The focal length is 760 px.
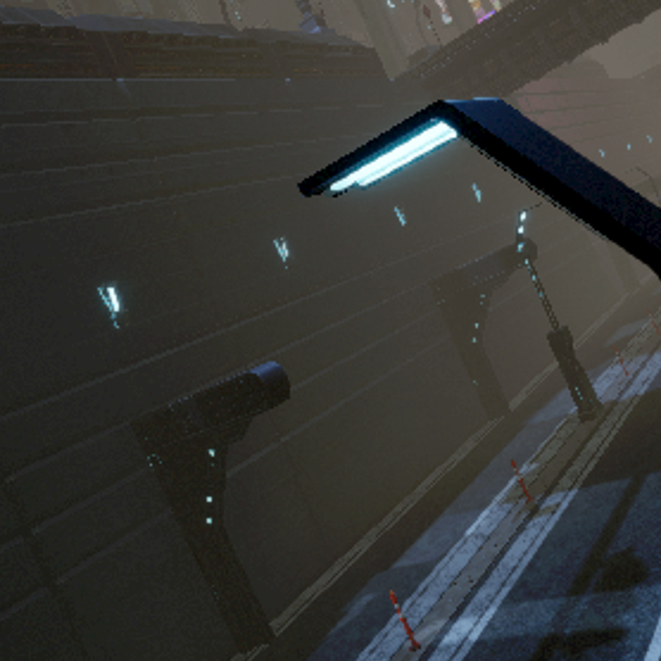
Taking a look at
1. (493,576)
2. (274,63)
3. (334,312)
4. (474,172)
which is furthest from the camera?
(474,172)

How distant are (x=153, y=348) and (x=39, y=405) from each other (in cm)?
288

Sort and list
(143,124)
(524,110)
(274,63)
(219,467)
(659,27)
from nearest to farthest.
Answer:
(219,467), (143,124), (274,63), (524,110), (659,27)

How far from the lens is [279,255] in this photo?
19.7 metres

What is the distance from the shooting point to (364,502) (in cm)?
1910

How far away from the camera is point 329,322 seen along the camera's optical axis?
2031 centimetres

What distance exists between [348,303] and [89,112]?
7963 millimetres

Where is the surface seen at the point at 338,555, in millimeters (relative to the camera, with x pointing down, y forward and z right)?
(5299, 17932, 269)

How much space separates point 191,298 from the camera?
1715 centimetres

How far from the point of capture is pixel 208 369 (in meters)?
16.6

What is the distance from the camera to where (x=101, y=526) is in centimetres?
1371

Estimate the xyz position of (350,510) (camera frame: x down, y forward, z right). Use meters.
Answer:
(4.41, 18.65, 0.57)

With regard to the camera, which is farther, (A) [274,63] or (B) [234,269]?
(A) [274,63]

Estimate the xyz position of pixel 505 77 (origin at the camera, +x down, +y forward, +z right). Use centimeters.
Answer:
(-897, 2658, 628)

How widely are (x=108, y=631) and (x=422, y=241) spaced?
15.8 meters

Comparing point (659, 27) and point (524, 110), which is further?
point (659, 27)

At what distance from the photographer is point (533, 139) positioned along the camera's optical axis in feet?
6.56

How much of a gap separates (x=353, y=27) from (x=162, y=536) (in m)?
42.7

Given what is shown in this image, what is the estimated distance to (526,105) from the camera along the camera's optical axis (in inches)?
1405

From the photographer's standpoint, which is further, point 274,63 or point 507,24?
point 507,24

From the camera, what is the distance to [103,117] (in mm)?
16966

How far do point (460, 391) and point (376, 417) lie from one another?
14.8 ft

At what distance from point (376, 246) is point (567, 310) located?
42.3 feet
